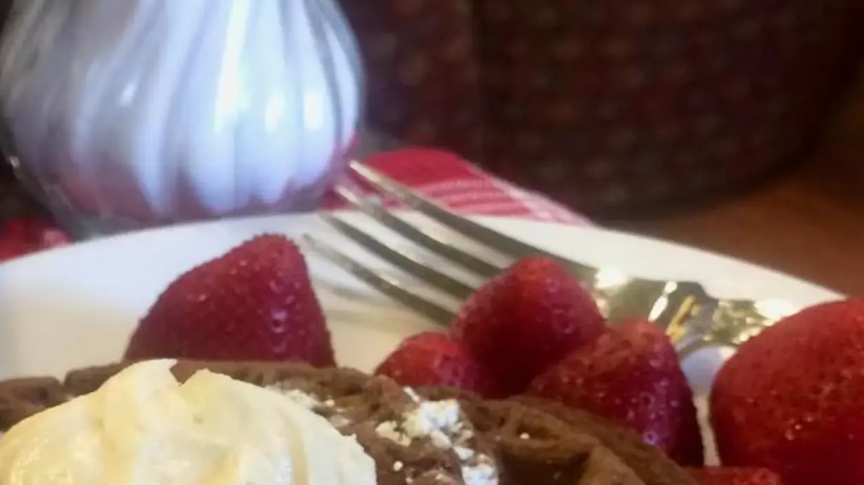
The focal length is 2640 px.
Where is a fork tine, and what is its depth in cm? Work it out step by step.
Location: (452, 217)
Endpoints: (346, 167), (573, 267)
Size in pixels = √((573 − 346)² + (267 − 167)²) = 248 px
Physical size ≈ 4.0 cm
Distance from the camera = focal length × physical size ÷ size in pixels = 2640 × 4.0 ÷ 248 = 42.6 cm
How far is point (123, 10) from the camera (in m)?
0.43
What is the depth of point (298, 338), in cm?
37.6
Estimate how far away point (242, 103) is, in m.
0.44
